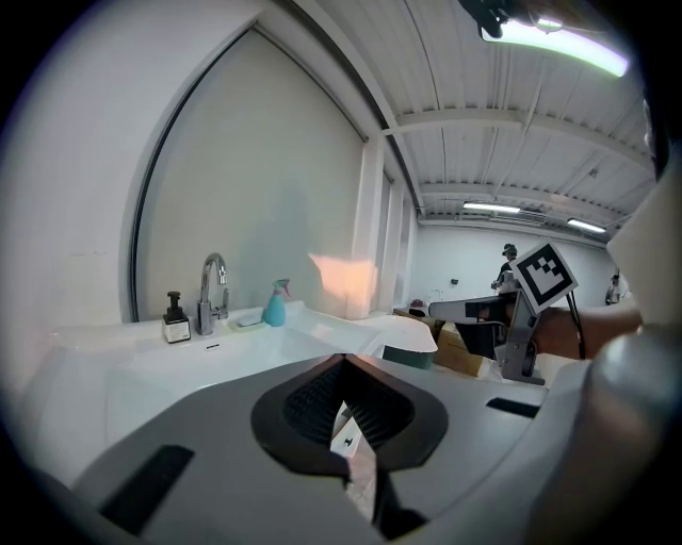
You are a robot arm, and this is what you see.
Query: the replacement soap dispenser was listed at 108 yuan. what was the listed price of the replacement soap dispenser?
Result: 108 yuan
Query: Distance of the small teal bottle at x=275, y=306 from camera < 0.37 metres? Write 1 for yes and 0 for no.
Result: 0
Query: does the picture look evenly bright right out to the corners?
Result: no, the corners are black
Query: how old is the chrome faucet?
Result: i can't tell the faucet's age from a photo.
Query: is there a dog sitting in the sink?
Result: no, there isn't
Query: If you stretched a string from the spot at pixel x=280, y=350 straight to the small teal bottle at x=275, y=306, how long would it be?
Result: 0.18 metres
